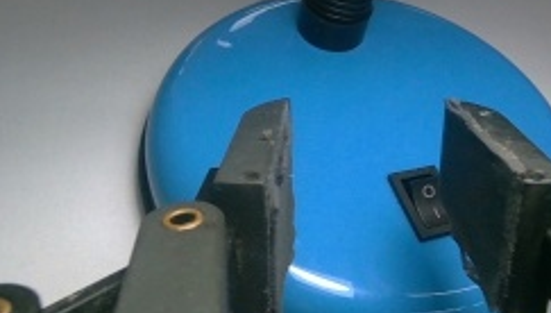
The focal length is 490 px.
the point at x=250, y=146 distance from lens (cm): 8.5
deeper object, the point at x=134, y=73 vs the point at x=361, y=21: point at x=134, y=73
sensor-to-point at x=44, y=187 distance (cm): 15.4
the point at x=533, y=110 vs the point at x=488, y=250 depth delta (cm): 7.8
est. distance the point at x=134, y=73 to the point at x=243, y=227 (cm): 12.8
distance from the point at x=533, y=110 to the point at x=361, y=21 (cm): 6.5
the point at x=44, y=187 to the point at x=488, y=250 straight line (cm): 12.8
